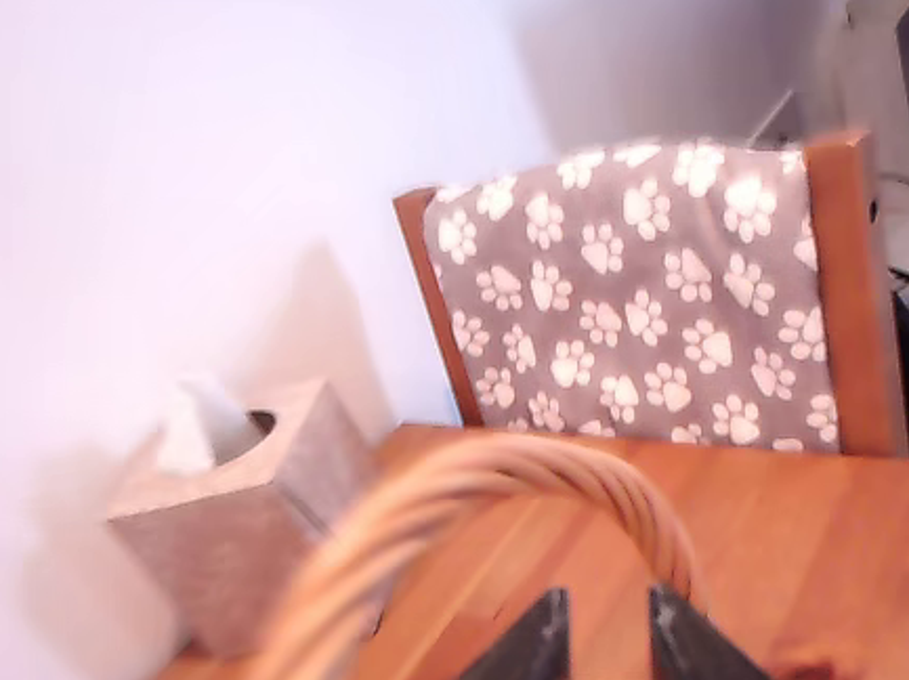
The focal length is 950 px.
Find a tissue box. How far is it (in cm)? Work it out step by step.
Position in the image: (248, 504)
Opposite edges: (158, 582), (362, 434)
Size in the image = √((362 − 158)² + (582 − 434)²) = 252 px
True size ≈ 13.9 cm
Distance = focal length × true size / size in the image = 950 × 13.9 / 252 = 52.4 cm
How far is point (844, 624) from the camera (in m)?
0.439
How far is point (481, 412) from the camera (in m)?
0.687
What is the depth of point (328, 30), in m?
0.660
